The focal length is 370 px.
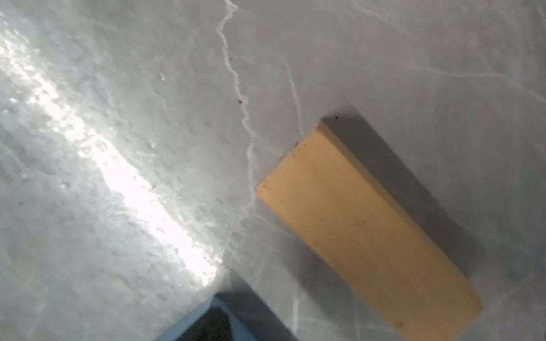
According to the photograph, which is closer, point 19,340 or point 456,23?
point 456,23

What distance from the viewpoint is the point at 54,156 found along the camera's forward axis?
129 millimetres

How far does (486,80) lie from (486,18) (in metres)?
0.018

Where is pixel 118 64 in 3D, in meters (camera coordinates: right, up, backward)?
(-0.043, 0.030, -0.119)

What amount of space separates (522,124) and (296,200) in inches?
3.05

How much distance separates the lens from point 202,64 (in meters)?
0.115

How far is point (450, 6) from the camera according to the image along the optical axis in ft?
0.322

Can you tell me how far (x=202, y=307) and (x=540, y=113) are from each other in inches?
5.00

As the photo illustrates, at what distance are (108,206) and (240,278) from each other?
0.149 feet

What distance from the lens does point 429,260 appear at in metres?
0.107

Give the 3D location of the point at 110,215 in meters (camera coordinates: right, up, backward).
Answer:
(-0.047, -0.012, -0.132)

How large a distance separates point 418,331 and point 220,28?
0.106 m

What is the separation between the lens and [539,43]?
97 millimetres

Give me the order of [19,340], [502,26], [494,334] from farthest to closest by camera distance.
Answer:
[19,340] > [494,334] > [502,26]

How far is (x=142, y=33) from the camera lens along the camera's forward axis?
115mm

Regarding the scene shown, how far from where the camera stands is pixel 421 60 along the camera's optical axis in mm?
104

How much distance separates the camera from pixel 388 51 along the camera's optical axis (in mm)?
105

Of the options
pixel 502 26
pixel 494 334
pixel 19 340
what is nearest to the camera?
pixel 502 26

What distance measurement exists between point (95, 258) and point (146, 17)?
72mm

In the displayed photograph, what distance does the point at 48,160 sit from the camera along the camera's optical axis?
130mm

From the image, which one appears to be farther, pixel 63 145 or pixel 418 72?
pixel 63 145

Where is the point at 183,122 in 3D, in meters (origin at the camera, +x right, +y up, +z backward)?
(-0.025, 0.014, -0.121)

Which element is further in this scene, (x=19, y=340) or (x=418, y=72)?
(x=19, y=340)
